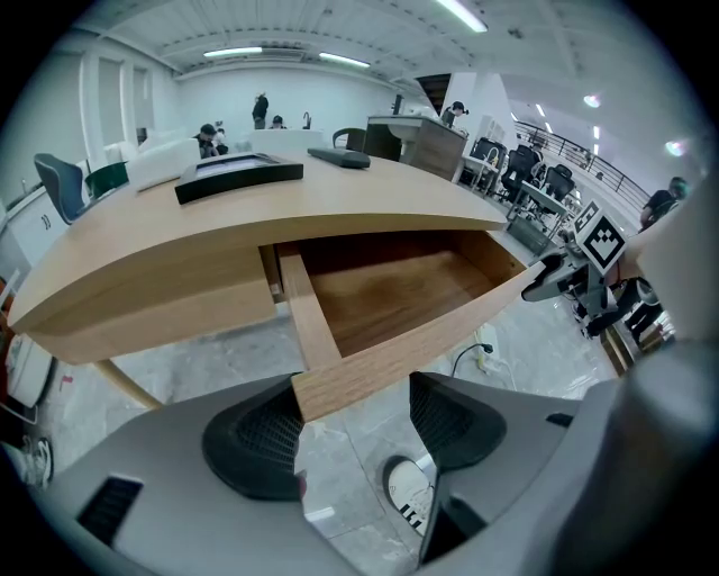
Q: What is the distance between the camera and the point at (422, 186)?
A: 23.1 centimeters
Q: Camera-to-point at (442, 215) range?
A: 13.9 centimeters
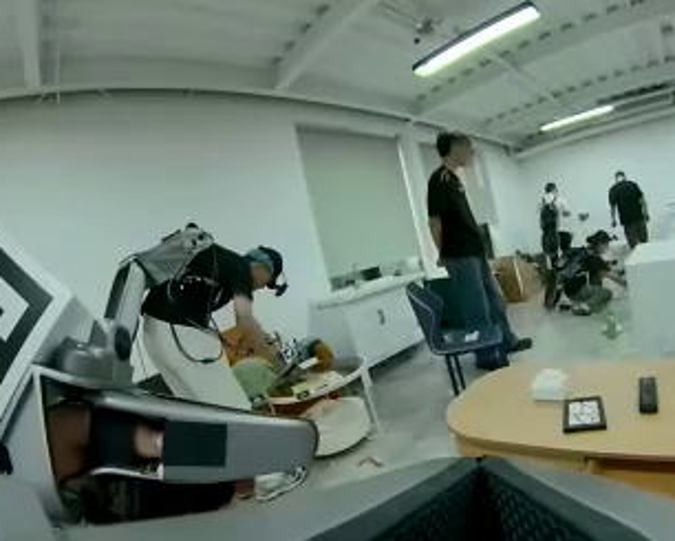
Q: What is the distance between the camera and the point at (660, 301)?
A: 156.8 centimeters
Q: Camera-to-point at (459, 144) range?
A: 219.9 centimeters
